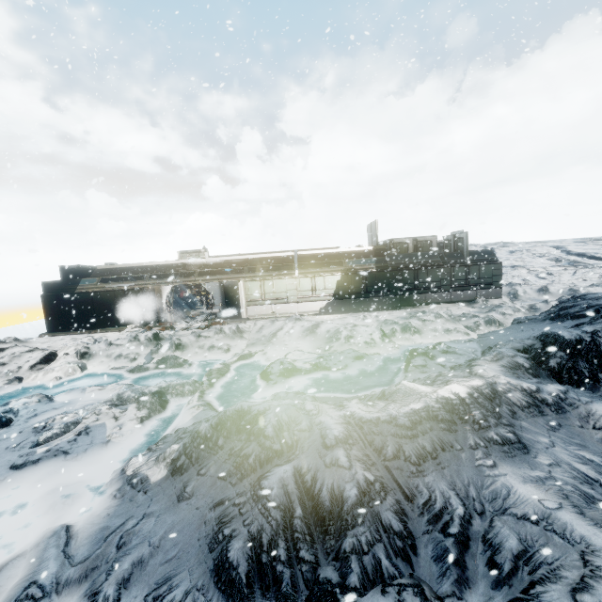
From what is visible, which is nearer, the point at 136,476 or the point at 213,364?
the point at 136,476

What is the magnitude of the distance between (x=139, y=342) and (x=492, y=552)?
1797 centimetres

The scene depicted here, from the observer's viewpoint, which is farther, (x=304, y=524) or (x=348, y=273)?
(x=348, y=273)

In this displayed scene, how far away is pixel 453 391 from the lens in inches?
267

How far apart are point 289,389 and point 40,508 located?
7250mm

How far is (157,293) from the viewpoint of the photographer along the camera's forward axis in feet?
68.8

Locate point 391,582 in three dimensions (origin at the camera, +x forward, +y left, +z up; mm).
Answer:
(3975, -1199, -3720)

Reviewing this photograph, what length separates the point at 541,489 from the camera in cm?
482

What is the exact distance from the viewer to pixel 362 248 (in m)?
23.9

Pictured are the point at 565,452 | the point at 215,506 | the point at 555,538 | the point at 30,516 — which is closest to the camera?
the point at 555,538

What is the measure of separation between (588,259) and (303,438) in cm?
4295

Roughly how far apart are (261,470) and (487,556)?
11.9 ft

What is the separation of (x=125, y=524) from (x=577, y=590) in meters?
6.73

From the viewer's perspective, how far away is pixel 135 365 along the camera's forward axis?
51.3 feet

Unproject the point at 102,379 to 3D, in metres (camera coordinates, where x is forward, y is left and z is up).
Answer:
(14.80, 9.78, -3.86)

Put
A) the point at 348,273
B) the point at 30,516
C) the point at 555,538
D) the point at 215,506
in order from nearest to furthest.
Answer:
the point at 555,538 < the point at 215,506 < the point at 30,516 < the point at 348,273

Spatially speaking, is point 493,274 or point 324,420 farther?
point 493,274

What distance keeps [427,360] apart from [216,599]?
35.7 ft

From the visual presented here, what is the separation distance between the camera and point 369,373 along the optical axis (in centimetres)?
1285

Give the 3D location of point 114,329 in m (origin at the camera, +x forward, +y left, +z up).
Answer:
(20.81, 12.91, -1.98)

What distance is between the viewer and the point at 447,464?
17.8 feet

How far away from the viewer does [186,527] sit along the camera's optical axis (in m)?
5.12

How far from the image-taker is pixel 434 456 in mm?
5539
